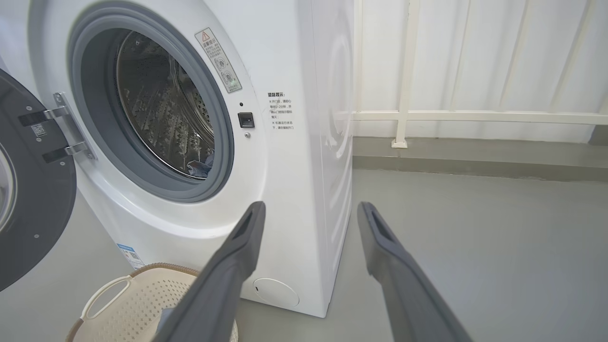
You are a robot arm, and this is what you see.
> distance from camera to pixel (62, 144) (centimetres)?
43 cm
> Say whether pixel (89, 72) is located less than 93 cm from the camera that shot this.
yes
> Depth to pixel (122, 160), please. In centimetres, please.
46 cm
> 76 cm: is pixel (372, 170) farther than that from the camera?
yes
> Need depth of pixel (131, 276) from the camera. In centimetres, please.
50 cm
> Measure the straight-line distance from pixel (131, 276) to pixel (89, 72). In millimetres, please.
422 mm
